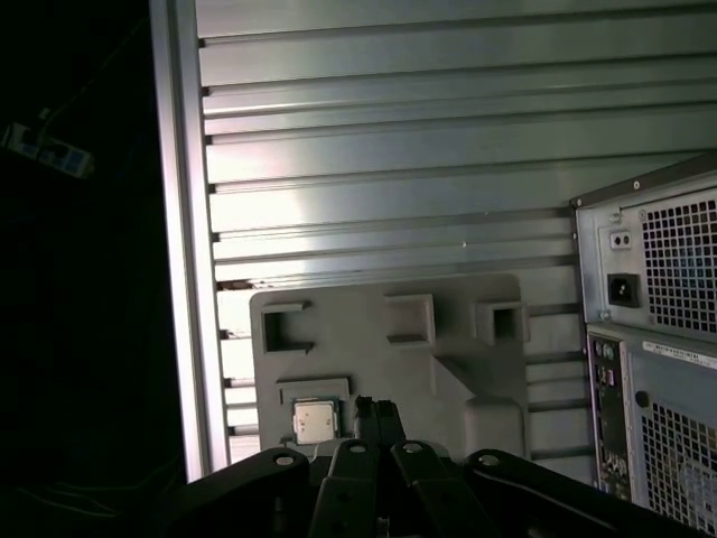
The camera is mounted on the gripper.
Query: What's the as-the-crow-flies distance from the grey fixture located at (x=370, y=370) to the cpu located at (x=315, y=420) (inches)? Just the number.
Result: 2.3
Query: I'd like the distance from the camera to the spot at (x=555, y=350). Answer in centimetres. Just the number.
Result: 36.2
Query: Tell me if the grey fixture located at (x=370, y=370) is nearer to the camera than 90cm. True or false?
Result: True.
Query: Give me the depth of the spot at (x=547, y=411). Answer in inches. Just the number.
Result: 14.3
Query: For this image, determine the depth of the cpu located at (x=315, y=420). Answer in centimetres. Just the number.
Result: 34.5
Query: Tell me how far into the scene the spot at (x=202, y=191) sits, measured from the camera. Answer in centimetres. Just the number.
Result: 36.1
